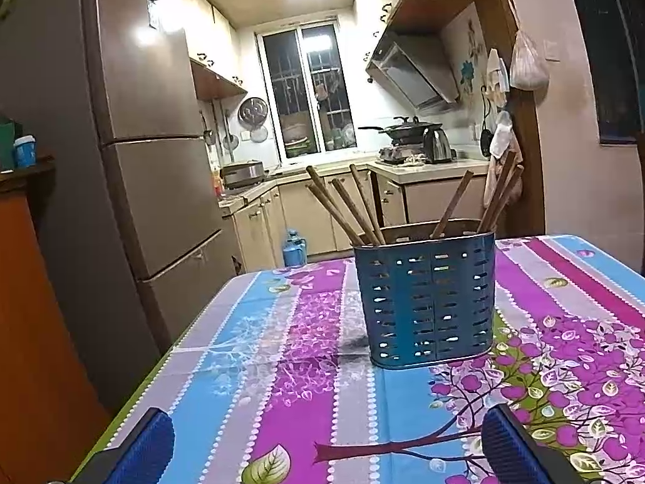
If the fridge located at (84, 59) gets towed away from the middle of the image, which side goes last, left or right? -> right
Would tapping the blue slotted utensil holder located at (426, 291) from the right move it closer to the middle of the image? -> yes
